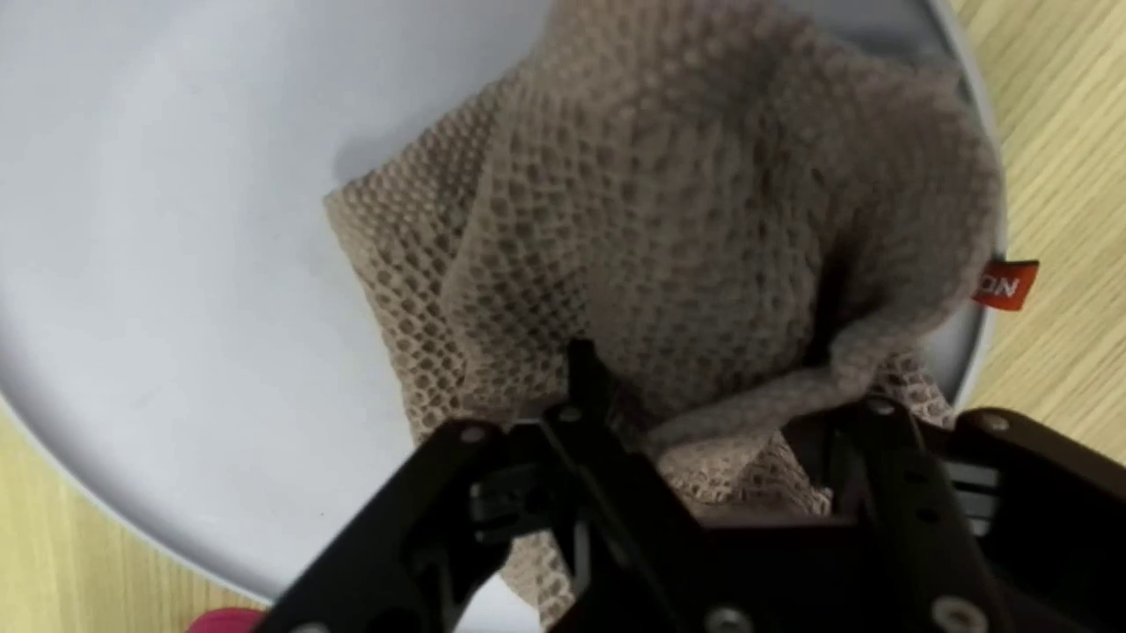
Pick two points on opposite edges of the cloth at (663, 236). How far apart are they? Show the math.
Real size ≈ 12.6 cm
Opposite edges: (378, 167), (953, 308)
Apparent size = √((953 − 378)² + (308 − 167)²) = 592 px
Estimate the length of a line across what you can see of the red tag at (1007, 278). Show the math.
Real size ≈ 1.2 cm
Opposite edges: (995, 309), (1014, 261)
Apparent size = √((1014 − 995)² + (309 − 261)²) = 52 px
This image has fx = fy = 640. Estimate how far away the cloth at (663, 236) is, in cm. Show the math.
Depth = focal length × real size / apparent size = 640 × 12.6 / 592 = 13.6 cm
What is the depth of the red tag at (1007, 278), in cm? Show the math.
Depth = focal length × real size / apparent size = 640 × 1.2 / 52 = 14.8 cm
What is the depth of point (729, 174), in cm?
12.3
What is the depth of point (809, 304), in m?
0.131
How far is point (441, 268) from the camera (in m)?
0.157
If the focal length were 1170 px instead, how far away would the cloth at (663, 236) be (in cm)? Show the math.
Depth = focal length × real size / apparent size = 1170 × 12.6 / 592 = 24.9 cm
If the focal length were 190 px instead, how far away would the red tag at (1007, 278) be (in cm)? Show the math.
Depth = focal length × real size / apparent size = 190 × 1.2 / 52 = 4.4 cm
